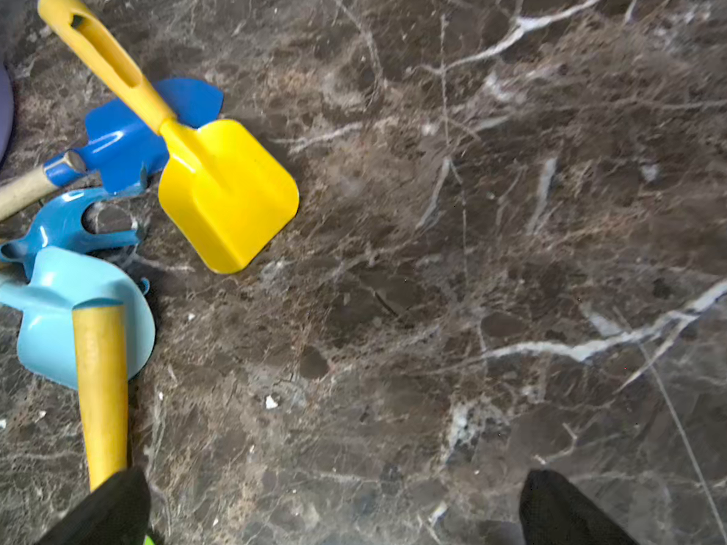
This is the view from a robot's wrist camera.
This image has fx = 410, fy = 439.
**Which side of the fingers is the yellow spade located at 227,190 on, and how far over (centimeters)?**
Probably 6.4cm left.

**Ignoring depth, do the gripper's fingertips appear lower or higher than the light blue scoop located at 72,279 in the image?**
The gripper's fingertips are lower in the image.

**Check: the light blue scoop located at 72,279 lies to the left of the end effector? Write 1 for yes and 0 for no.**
1

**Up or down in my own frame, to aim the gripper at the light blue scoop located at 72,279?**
Go down.

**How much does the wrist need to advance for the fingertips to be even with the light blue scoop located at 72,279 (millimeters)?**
I'd say 154mm.

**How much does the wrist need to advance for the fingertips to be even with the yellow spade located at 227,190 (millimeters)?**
The yellow spade located at 227,190: 177mm.

